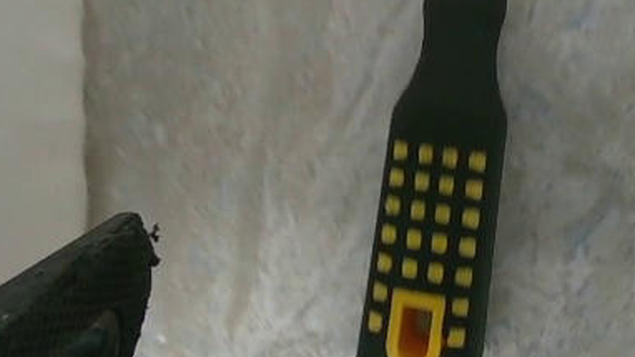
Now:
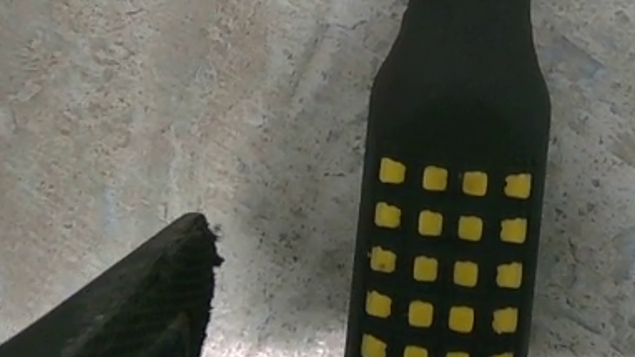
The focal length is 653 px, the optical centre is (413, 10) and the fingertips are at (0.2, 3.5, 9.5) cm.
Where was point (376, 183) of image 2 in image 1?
[391, 159]
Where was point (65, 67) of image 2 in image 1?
[204, 100]
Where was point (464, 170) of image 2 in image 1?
[443, 148]
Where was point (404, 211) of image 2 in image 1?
[406, 176]
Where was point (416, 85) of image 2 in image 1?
[417, 100]
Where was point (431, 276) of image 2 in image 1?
[421, 217]
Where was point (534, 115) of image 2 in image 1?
[491, 118]
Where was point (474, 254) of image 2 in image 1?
[448, 202]
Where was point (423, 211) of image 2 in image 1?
[417, 174]
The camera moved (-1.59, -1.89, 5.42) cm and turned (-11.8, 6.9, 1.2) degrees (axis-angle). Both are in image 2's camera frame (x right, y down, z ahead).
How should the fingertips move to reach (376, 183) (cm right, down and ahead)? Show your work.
Match in image 1: (391, 159)
Lens distortion: small
Without the rotation = (391, 159) rotated by (11.8, -6.9, -1.2) degrees = (315, 24)
Shift in y = 24 - 183 = -159 px
Pixels from centre = 24 - 10 = 14 px
Depth = (focal length * move down - pixels from centre * move ahead) / shift = (653 * (-1.89) - 14 * 5.42) / (-159) = (-1234.17 - 75.88) / (-159) = -1310.05 / (-159) = 8.2 cm
Right of the camera = (x - centre x) * depth / focal length = (376 - 413) * 8.2 / 653 = -0.5 cm
Down from the camera = (y - centre y) * depth / focal length = (183 - 10) * 8.2 / 653 = 2.2 cm
Offset = (right, down, depth) - fingertips = (-0.5, 2.2, 8.2) - (0.2, 3.5, 9.5) = (-0.7, -1.3, -1.3) cm
Between the fingers? maybe
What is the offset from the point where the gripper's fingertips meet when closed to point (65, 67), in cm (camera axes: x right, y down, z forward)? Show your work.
Match in image 1: (204, 100)
Lens distortion: small
Without the rotation = (204, 100) rotated by (11.8, -6.9, -1.2) degrees = (116, -29)
Shift in y = -29 - 67 = -96 px
Pixels from centre = -29 - 10 = -39 px
Depth = (focal length * move down - pixels from centre * move ahead) / shift = (653 * (-1.89) - (-39) * 5.42) / (-96) = (-1234.17 - (-211.38)) / (-96) = -1022.79 / (-96) = 10.7 cm
Right of the camera = (x - centre x) * depth / focal length = (65 - 413) * 10.7 / 653 = -5.7 cm
Down from the camera = (y - centre y) * depth / focal length = (67 - 10) * 10.7 / 653 = 0.9 cm
Offset = (right, down, depth) - fingertips = (-5.7, 0.9, 10.7) - (0.2, 3.5, 9.5) = (-5.9, -2.6, 1.2) cm
Between the fingers? no
